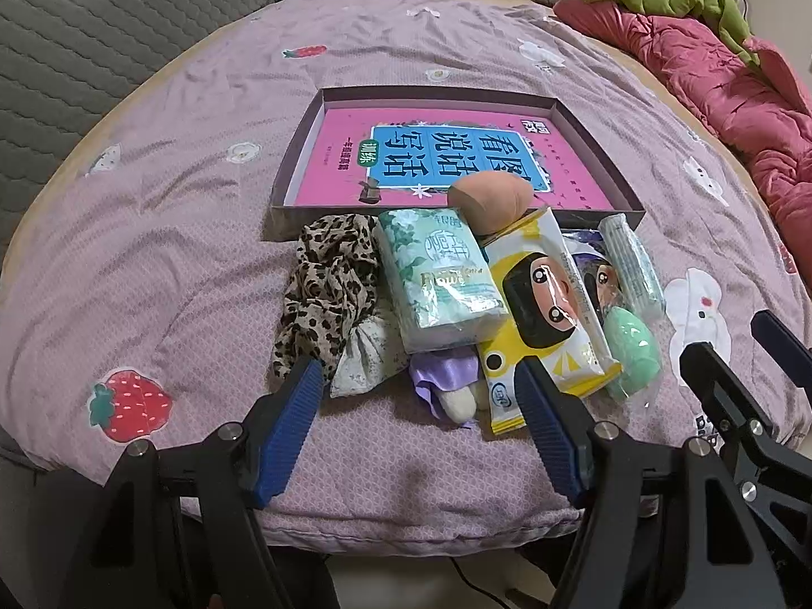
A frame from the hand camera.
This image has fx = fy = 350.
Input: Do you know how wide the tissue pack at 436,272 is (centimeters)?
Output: 5.3
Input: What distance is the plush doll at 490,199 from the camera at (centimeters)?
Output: 19.5
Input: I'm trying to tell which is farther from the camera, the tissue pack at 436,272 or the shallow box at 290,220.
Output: shallow box
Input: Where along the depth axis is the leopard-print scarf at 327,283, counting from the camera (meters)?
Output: 0.177
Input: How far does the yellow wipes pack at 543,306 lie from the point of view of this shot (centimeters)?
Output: 17.7
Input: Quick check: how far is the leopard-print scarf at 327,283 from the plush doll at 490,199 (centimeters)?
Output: 10.3
